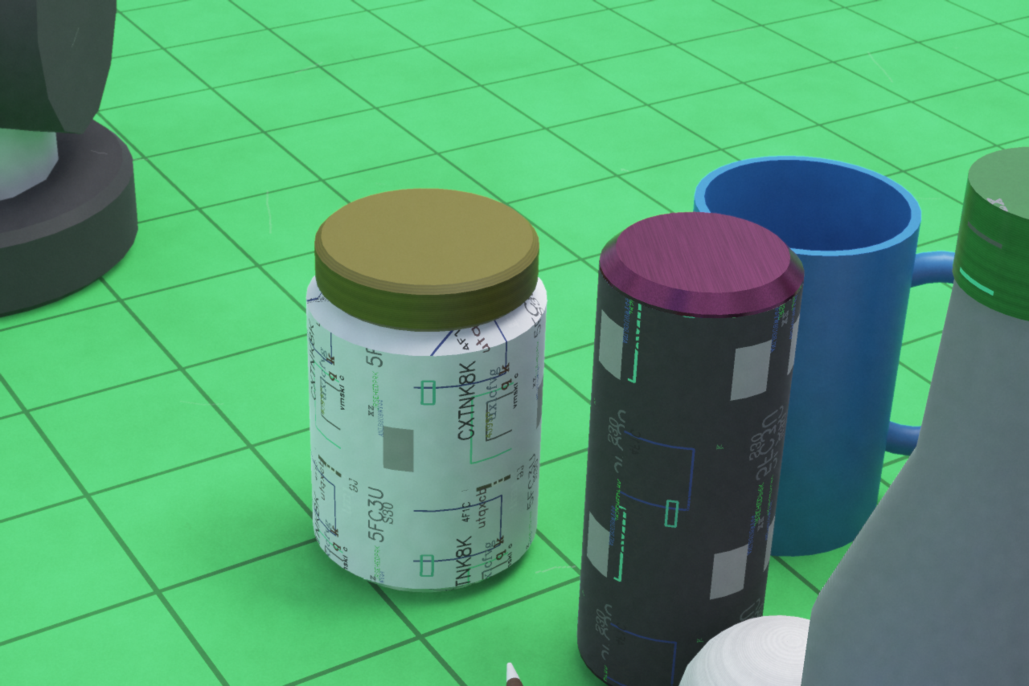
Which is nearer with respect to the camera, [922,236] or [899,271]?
[899,271]

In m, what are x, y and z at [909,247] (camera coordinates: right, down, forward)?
(0.117, -0.028, 0.554)

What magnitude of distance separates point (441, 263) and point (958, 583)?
0.797 ft

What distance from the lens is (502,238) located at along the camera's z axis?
542mm

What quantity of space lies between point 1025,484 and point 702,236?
0.194 meters

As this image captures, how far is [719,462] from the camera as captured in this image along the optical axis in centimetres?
48.5

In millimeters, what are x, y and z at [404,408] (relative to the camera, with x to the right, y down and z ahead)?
(-31, 19, 532)

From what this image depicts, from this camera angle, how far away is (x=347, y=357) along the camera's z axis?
0.532 meters

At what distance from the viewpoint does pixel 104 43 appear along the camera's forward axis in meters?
0.742

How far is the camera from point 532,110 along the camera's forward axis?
893 millimetres

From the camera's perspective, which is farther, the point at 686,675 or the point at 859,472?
the point at 859,472

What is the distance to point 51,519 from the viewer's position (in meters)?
0.599

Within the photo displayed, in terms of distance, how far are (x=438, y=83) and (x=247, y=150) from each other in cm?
11.9

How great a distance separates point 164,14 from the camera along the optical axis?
3.245 feet

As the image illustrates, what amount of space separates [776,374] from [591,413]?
2.11 inches

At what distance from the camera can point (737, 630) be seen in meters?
0.479

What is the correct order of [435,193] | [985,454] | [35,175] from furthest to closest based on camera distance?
[35,175] > [435,193] > [985,454]
